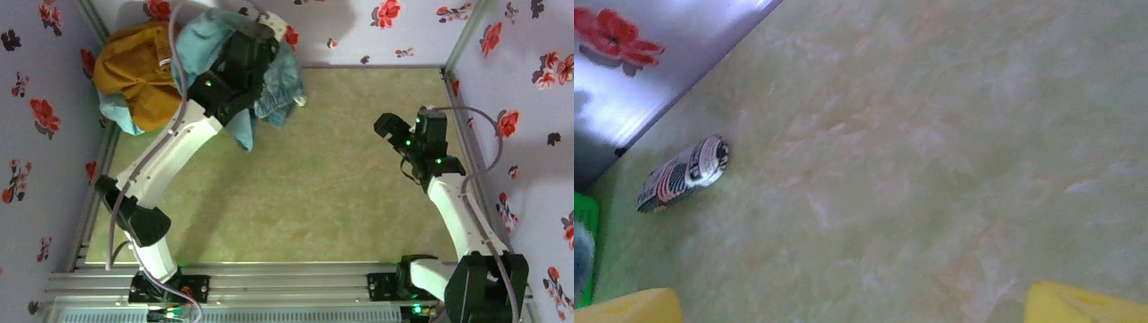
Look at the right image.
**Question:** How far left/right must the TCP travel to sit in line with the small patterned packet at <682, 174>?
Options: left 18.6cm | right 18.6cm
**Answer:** left 18.6cm

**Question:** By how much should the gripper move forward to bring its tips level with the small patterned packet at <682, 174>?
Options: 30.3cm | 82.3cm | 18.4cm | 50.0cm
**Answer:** 30.3cm

